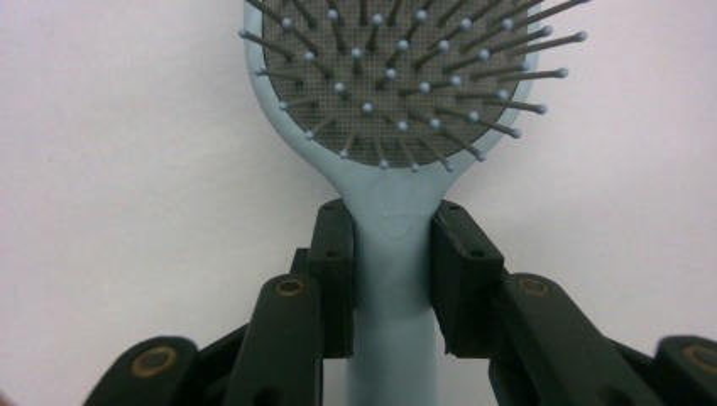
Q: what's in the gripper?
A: a light blue hairbrush
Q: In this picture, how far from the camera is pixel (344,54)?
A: About 8.0 cm from the camera.
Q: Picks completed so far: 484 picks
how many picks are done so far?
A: 484 picks
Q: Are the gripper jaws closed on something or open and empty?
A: The jaws are closed on a handle.
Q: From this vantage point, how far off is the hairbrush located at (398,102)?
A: About 8.2 cm.
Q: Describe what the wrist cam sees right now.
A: A light blue paddle hairbrush with grey, ball-tipped bristles is held by its handle between two black gripper jaws. The background is a plain, pale surface with nothing else on it.
